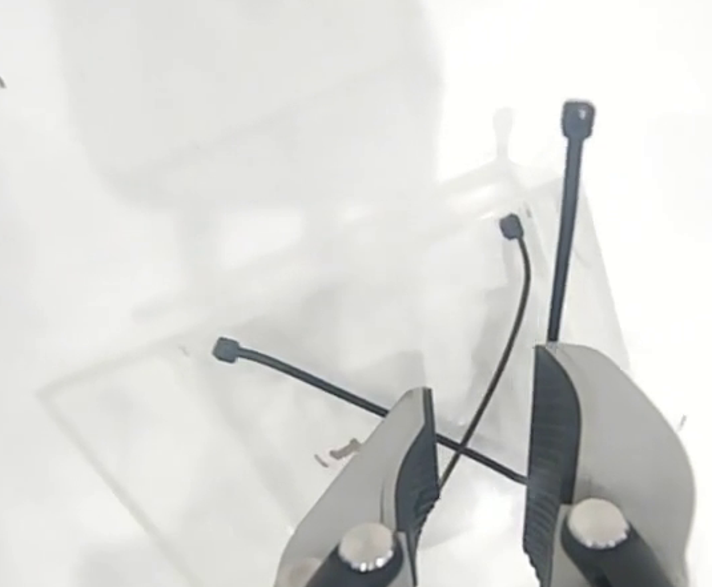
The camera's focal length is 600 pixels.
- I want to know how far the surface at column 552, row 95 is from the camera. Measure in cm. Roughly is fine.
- 13 cm
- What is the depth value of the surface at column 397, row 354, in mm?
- 142 mm
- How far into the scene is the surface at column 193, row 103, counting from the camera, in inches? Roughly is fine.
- 5 in
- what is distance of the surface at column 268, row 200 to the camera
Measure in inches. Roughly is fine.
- 5 in
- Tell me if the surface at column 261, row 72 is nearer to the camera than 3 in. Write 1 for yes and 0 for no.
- 0
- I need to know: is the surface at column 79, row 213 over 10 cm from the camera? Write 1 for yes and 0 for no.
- 1
